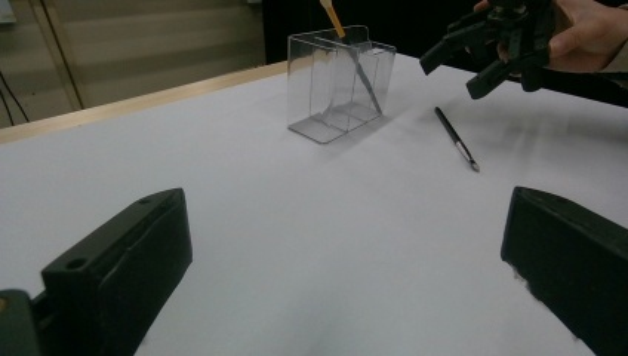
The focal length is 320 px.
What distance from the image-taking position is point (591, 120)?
0.459 m

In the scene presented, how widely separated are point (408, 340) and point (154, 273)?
15.4 cm

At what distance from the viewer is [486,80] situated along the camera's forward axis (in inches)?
12.47

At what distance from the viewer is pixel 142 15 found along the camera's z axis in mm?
1342

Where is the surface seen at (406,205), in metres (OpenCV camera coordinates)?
(0.078, 0.023, 0.273)

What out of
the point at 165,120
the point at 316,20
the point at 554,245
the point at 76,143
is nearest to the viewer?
the point at 554,245

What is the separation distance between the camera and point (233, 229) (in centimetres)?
23.5

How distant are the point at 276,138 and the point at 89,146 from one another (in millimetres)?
183

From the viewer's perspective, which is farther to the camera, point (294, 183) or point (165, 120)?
point (165, 120)

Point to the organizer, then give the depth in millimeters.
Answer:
(341, 82), 318 millimeters

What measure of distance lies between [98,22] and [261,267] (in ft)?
4.777

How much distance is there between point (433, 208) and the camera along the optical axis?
273 mm

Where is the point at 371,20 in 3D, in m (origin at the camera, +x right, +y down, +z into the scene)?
(0.191, -0.534, 1.081)

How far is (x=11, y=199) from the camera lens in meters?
0.245

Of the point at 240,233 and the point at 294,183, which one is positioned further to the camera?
the point at 294,183

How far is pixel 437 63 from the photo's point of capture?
0.403 m

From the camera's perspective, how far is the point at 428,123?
0.411m

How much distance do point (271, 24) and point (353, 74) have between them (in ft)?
3.903
